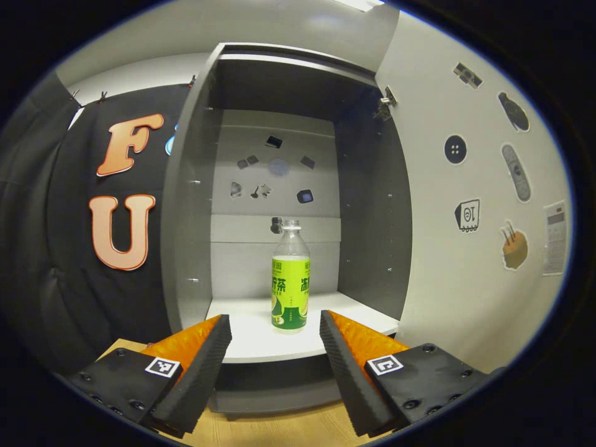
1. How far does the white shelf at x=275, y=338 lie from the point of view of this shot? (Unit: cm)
Maybe 25.6 cm.
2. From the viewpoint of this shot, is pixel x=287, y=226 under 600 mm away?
yes
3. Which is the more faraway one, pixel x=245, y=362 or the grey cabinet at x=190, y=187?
The grey cabinet at x=190, y=187 is more distant.
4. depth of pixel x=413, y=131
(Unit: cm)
About 27.1 cm.
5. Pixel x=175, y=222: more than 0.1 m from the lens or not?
yes
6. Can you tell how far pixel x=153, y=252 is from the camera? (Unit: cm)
Roughly 52.1 cm from the viewpoint.
